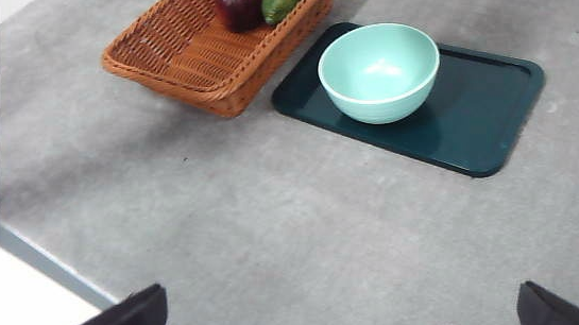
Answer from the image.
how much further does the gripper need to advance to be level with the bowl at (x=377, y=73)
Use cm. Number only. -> 42.9
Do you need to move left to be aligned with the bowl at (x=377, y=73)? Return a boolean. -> False
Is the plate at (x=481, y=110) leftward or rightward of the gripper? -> right
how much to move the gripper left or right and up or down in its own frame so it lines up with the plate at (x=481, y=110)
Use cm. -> 14.2 right, 3.6 down
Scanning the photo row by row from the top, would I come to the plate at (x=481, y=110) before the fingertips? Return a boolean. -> True
